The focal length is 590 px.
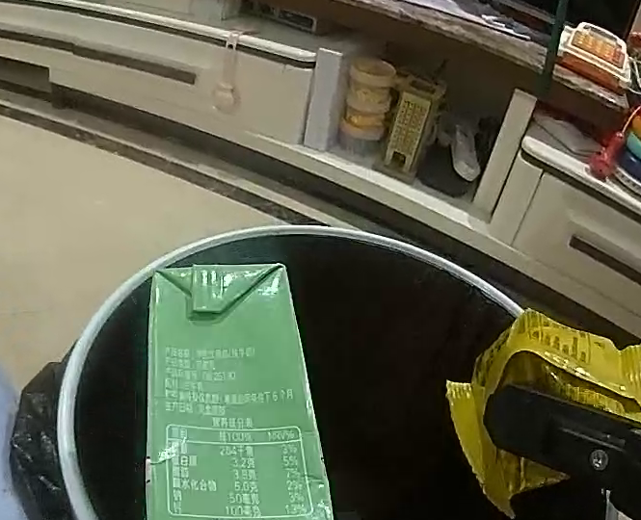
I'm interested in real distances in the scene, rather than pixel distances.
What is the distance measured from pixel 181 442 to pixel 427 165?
46.01 inches

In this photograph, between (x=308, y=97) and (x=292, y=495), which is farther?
(x=308, y=97)

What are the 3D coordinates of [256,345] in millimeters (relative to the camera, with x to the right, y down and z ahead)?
(-13, 17, 119)

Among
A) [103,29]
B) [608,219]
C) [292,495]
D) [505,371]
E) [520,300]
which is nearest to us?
[292,495]

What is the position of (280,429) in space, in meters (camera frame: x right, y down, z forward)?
(-0.007, 0.031, 0.104)

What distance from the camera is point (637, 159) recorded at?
92.3cm

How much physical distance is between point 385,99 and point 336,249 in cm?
93.9

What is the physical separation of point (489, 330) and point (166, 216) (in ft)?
3.136

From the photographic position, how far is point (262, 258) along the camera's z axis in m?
0.258

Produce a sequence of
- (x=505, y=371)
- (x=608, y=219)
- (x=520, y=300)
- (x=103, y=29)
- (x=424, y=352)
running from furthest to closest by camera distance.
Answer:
(x=103, y=29), (x=520, y=300), (x=608, y=219), (x=424, y=352), (x=505, y=371)

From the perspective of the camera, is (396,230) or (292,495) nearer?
(292,495)

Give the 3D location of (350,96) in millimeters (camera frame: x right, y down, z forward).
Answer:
(64, -325, 1151)

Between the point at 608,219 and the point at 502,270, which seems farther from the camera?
the point at 502,270

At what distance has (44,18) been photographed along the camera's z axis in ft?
4.187

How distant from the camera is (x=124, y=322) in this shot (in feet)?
0.683

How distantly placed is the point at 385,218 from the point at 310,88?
29.9 centimetres

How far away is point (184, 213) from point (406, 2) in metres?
0.600

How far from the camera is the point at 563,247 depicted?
1028 mm

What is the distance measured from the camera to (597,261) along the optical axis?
1005 millimetres

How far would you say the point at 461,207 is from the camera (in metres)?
1.150

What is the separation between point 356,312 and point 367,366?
31mm

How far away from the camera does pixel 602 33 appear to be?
969 millimetres

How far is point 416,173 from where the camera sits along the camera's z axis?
1198 millimetres
